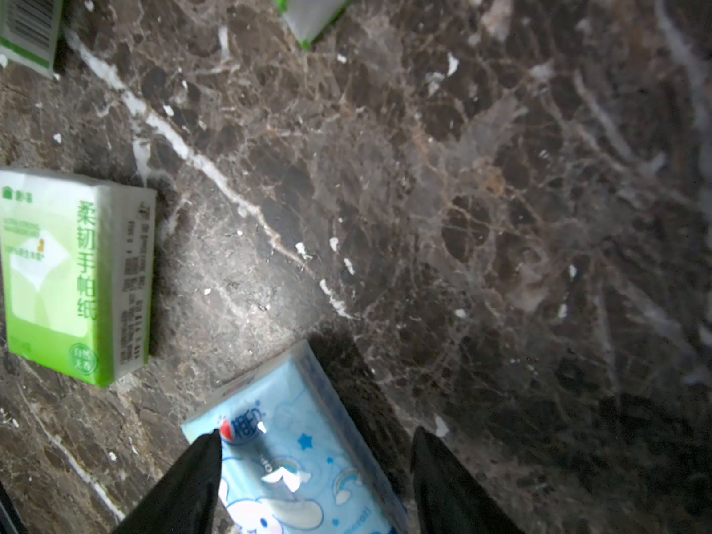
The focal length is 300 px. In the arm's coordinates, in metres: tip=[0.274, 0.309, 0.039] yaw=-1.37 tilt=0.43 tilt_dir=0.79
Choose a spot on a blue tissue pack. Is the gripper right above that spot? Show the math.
Blue tissue pack: at (296, 443)
Going straight down, the gripper lands at: (316, 441)
Error right in the image ≈ -0.006 m
Error up in the image ≈ -0.002 m
Image right, in the arm's axes = (cos(yaw), sin(yaw)) = (cos(-1.37), sin(-1.37)) = (0.199, -0.980)
Image up, in the arm's axes = (-sin(yaw), cos(yaw)) = (0.980, 0.199)
Move = error right × image right + error up × image up = -0.006 × (0.199, -0.980) + (-0.002) × (0.980, 0.199) = (-0.003, 0.005) m
New position = tip + move = (0.274, 0.309) + (-0.003, 0.005) = (0.271, 0.314) m
Length of the move = √((-0.003)² + 0.005²) = 0.006 m
Lined up (within 0.02 m)? 0.006 < 0.02, so yes
